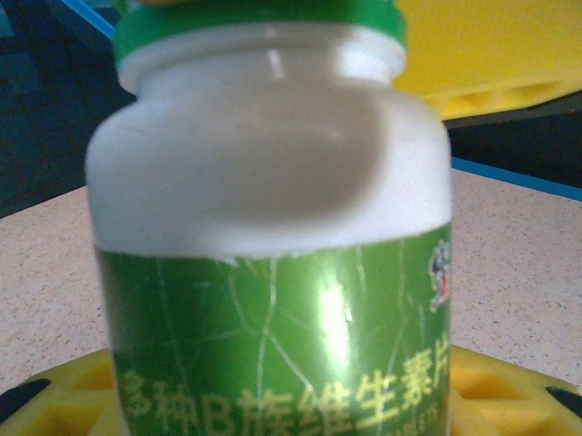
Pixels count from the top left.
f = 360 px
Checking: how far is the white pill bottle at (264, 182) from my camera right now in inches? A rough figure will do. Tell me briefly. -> 2 inches or so.
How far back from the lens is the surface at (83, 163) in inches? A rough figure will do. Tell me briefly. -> Somewhere near 21 inches.
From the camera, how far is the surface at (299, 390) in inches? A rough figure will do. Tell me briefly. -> 2 inches, roughly.
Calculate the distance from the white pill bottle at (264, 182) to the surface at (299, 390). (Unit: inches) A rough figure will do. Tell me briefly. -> Approximately 1 inch.
